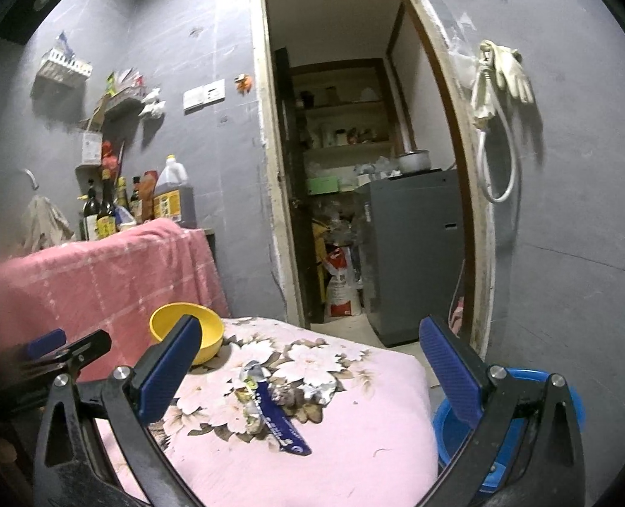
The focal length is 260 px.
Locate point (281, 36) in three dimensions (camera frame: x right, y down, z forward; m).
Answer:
(-0.216, -1.573, 1.331)

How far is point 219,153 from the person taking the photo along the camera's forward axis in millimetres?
770

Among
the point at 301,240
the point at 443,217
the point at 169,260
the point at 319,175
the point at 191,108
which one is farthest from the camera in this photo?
the point at 319,175

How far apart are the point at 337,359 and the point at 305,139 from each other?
187.1 centimetres

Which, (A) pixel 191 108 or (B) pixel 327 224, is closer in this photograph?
(A) pixel 191 108

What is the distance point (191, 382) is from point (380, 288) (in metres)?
0.98

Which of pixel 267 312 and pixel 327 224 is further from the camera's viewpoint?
pixel 327 224

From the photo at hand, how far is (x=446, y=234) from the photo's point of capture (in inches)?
43.82

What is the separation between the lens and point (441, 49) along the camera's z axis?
0.65 metres

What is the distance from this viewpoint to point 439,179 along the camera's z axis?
1.08m

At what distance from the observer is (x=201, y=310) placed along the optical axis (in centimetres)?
46.2

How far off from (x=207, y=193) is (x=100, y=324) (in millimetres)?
587

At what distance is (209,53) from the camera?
2.316ft

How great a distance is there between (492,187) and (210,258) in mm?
959

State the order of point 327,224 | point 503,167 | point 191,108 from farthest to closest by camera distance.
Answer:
point 327,224 > point 191,108 > point 503,167

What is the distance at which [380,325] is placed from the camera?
1219 mm

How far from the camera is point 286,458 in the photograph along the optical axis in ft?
0.71

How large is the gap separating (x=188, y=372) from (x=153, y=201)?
56.0 centimetres

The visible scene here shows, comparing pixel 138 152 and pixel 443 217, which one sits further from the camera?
pixel 443 217

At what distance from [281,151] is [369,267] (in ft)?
2.65

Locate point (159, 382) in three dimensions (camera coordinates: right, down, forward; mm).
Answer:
(-51, 44, 67)

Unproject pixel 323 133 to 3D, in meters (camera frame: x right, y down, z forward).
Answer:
(0.092, -0.991, 1.944)

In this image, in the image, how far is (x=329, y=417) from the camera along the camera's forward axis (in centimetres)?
28.7
